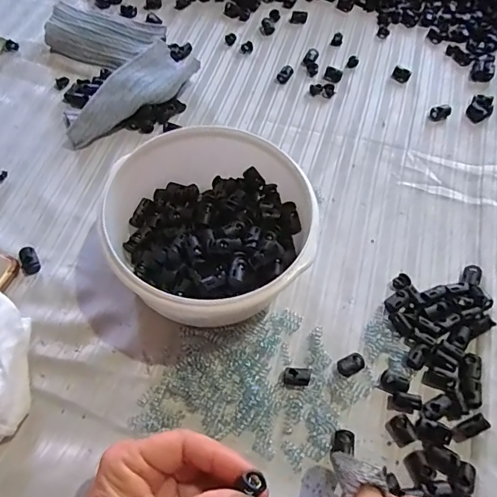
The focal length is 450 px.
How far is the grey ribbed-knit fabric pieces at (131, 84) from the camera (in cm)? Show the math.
Opposite edges: (53, 51), (189, 51)
Actual span ~ 15.3 cm
Apparent span = 189 - 53 = 136 px
Depth = focal length * actual span / apparent span = 450 * 15.3 / 136 = 50.6 cm
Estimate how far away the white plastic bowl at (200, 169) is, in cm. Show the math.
Opposite edges: (99, 226), (319, 226)
Actual span ~ 18.3 cm
Apparent span = 319 - 99 = 220 px
Depth = focal length * actual span / apparent span = 450 * 18.3 / 220 = 37.4 cm
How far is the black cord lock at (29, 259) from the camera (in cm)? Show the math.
Opposite edges: (29, 246), (29, 275)
Actual span ~ 2.6 cm
Apparent span = 275 - 246 = 29 px
Depth = focal length * actual span / apparent span = 450 * 2.6 / 29 = 40.3 cm
